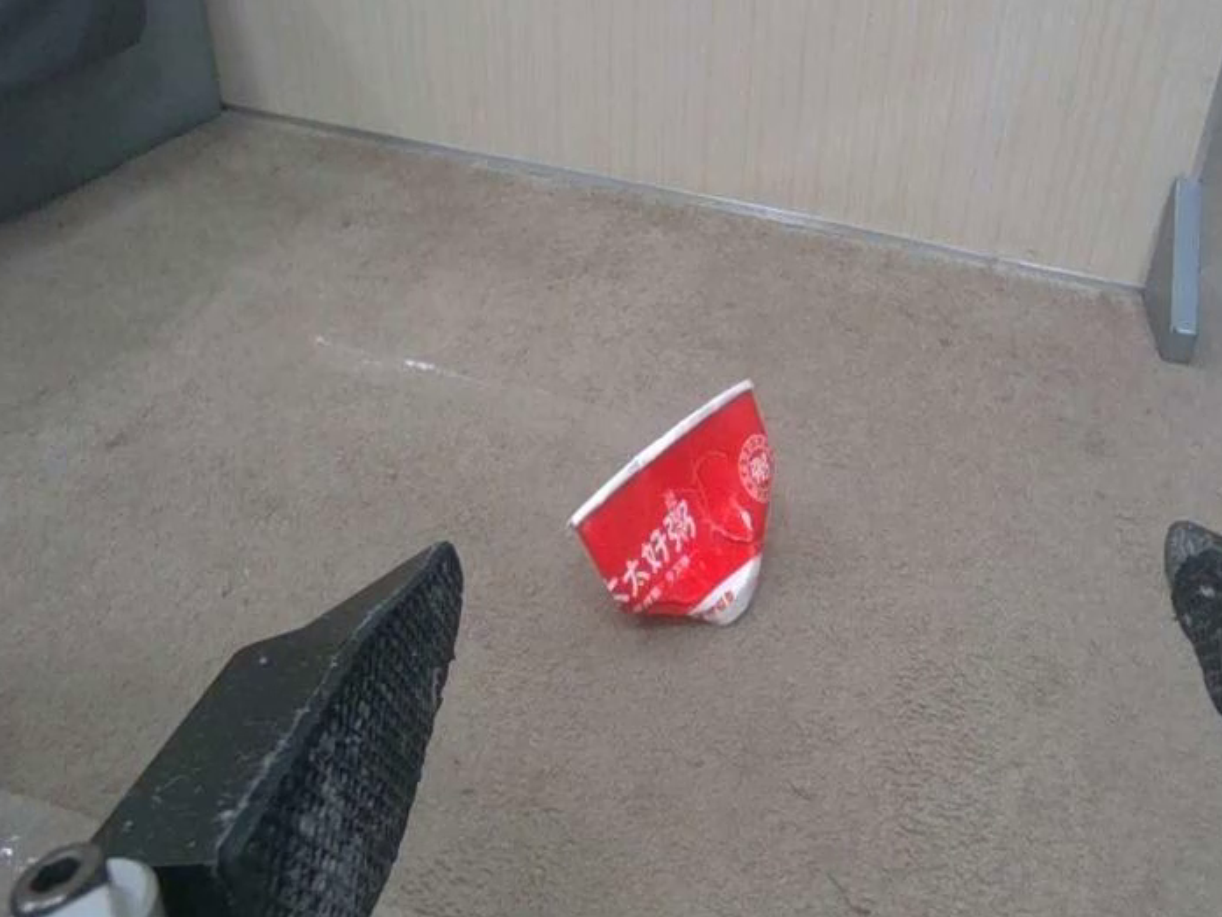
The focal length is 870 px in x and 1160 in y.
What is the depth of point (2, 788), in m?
0.463
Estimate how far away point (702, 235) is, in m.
1.010
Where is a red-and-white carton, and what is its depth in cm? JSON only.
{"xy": [681, 519], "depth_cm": 57.5}
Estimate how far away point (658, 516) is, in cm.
56.6
